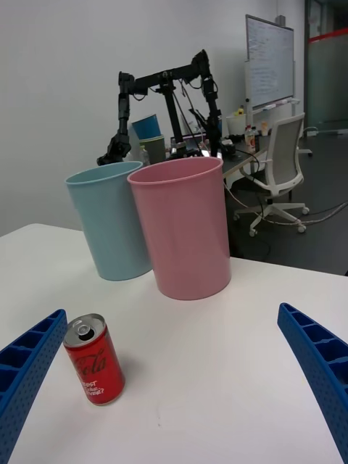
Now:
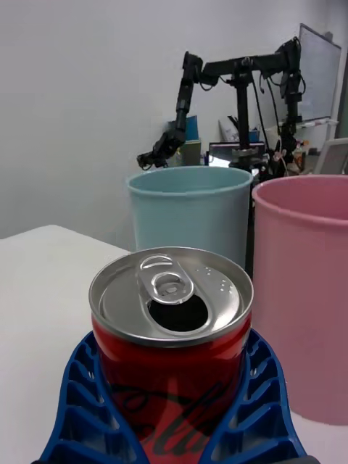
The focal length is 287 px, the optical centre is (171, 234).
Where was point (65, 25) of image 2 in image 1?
[24, 52]
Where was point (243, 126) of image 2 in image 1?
[176, 124]
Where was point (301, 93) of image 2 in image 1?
[216, 92]
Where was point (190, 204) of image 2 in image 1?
[97, 187]
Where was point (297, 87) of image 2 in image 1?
[212, 87]
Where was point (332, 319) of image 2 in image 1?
[167, 235]
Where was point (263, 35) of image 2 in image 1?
[213, 29]
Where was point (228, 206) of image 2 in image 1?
[121, 185]
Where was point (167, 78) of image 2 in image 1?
hidden
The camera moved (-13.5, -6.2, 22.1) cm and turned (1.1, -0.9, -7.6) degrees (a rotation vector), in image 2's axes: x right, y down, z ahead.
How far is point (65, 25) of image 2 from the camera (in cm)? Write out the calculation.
Same point in image 1: (24, 52)
Lens distortion: too large to triangulate
Depth ≈ 131.1 cm
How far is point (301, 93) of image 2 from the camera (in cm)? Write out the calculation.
Same point in image 1: (216, 92)
Lens distortion: small
Corrected for the turn = (216, 92) rotated by (-1.1, 0.9, 7.6) degrees = (238, 106)
Shift in x = 238 − 301 = -63 px
Pixels from centre = 238 − 171 = 67 px
Depth = (focal length × move right − pixels from centre × move ahead) ÷ shift = (287 × (-13.5) − 67 × 22.1) ÷ (-63) = (-3874.5 − 1480.7) ÷ (-63) = -5355.2 ÷ (-63) = 85.0 cm
